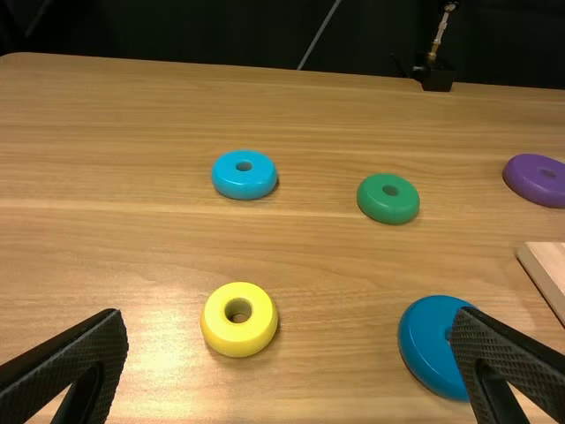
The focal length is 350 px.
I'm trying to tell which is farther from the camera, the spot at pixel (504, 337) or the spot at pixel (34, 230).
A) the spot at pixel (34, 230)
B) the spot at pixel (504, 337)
A

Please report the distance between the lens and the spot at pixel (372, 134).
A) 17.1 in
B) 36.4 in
A

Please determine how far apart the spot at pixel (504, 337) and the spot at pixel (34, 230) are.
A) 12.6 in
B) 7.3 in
A

